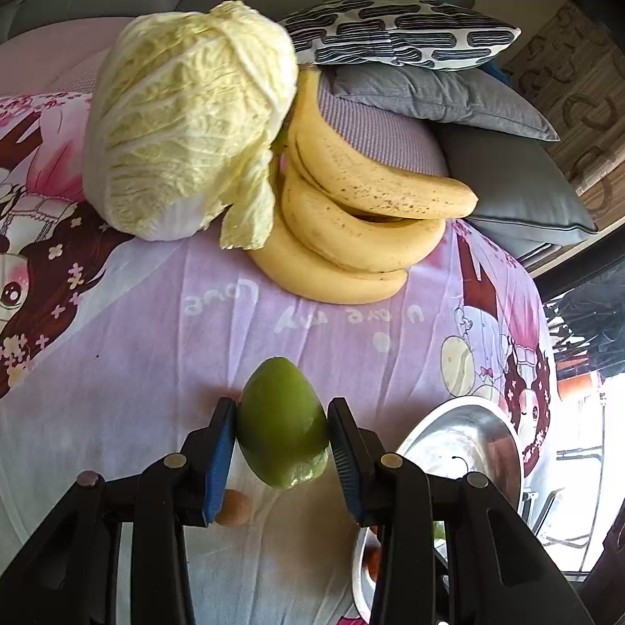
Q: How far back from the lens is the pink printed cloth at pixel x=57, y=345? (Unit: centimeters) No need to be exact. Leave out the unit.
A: 16
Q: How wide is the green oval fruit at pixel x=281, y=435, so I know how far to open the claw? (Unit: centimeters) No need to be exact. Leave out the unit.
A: 3
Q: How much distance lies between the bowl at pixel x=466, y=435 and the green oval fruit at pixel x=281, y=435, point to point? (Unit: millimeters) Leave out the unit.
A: 238
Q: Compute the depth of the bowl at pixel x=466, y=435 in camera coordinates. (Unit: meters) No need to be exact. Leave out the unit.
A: 0.24
